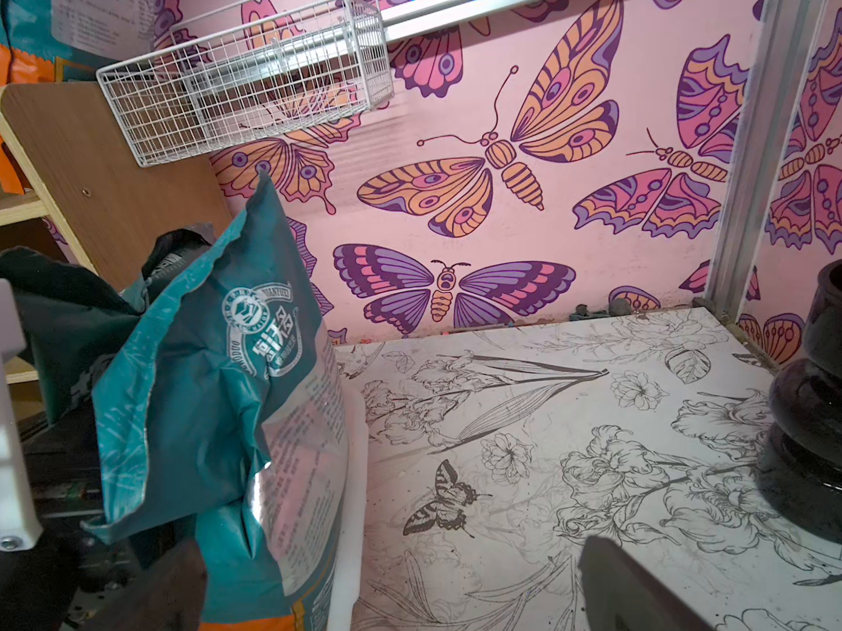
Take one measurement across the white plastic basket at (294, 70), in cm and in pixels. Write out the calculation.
Actual size ≈ 30.4 cm
Edges: (118, 123), (384, 43)
Size in the image = √((384 - 118)² + (123 - 43)²) = 278 px
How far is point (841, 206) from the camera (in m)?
0.394
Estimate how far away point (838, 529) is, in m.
0.288
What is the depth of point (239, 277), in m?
0.194
